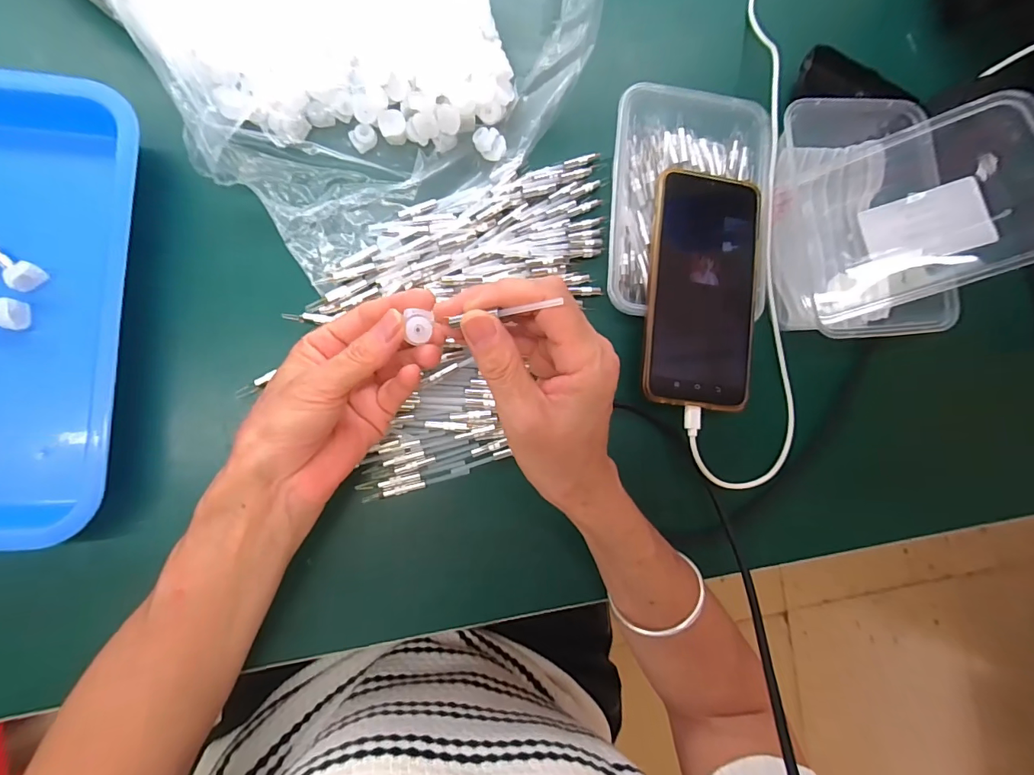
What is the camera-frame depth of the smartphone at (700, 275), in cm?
32.5
